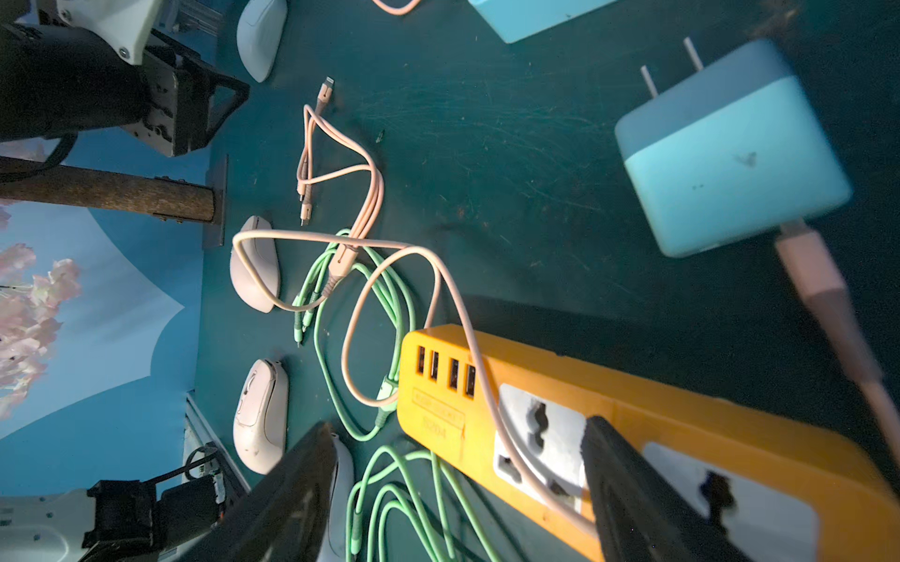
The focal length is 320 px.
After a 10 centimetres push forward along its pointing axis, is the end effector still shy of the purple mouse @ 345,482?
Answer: No
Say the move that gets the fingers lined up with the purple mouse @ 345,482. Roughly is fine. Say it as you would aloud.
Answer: Eight centimetres left / fifteen centimetres down
